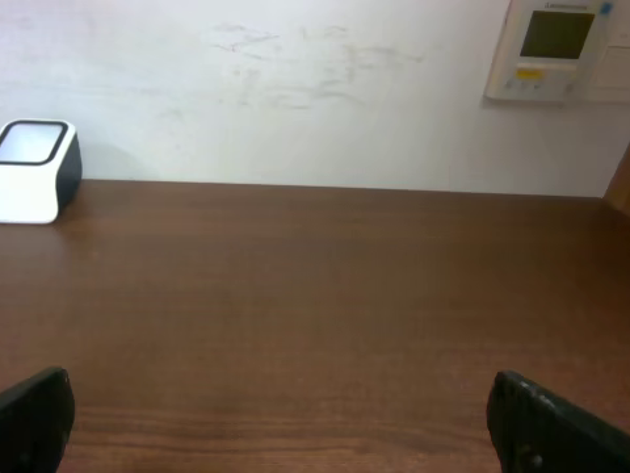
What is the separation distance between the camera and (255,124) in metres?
0.585

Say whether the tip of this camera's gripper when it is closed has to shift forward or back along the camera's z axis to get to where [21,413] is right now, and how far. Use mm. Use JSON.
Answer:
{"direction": "back", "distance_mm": 22}

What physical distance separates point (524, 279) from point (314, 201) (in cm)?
27.1

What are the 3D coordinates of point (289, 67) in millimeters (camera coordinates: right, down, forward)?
(-34, -221, 555)

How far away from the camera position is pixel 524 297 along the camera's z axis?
446 millimetres

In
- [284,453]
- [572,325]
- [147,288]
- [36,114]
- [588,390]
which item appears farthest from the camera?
[36,114]

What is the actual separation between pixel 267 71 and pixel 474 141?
0.318 meters

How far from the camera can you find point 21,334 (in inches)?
12.55

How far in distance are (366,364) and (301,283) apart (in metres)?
0.115

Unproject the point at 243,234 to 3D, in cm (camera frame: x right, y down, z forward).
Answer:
(-8.5, -0.2, 49.6)

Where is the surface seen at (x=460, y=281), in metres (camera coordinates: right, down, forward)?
(0.150, 0.047, 0.458)

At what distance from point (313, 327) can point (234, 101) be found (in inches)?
13.54

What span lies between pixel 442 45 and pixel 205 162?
1.168 feet

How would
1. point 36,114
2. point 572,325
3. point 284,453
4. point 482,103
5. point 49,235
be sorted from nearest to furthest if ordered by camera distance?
point 284,453, point 572,325, point 49,235, point 36,114, point 482,103

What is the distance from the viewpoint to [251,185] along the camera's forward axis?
61.9 centimetres

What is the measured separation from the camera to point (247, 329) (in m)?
0.356

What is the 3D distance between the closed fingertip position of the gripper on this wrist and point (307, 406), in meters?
0.218

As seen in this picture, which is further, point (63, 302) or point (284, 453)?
point (63, 302)

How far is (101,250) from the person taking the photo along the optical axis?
1.421 ft

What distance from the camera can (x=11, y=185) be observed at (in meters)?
0.438

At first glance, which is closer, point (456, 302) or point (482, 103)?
point (456, 302)

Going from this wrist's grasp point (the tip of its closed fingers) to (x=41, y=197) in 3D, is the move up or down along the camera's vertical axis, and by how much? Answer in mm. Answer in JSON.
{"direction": "up", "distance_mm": 78}

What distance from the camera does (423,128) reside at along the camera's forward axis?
2.041ft

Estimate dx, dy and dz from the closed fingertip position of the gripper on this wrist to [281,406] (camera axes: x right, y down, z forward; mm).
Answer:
(-15, 83, 198)

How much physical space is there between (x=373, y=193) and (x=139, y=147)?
13.48 inches

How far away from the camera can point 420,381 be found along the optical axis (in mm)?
329

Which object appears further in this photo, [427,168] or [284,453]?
[427,168]
